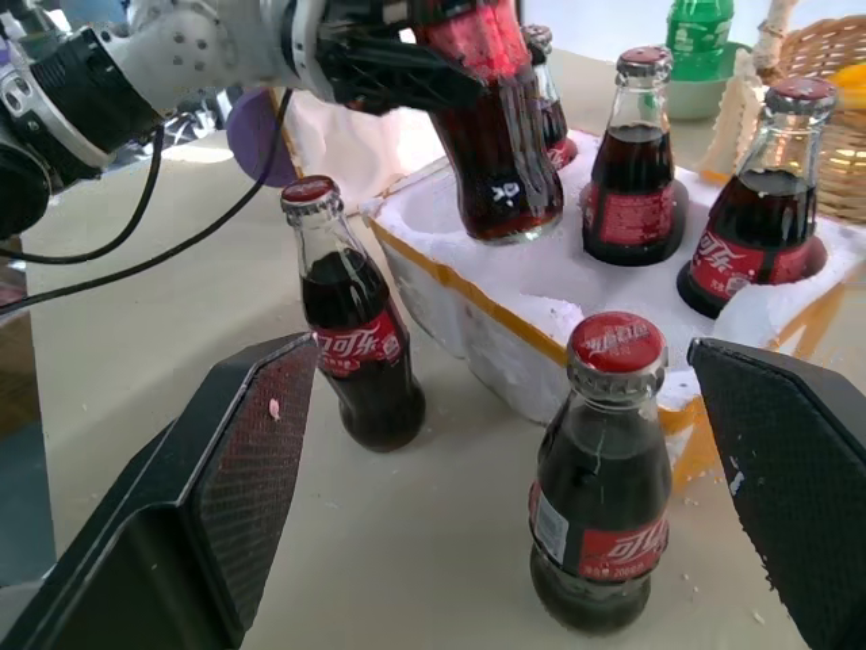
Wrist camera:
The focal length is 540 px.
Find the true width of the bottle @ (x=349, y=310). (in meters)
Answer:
Approximately 0.046 m
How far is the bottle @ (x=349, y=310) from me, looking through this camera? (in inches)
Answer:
Approximately 10.9 in
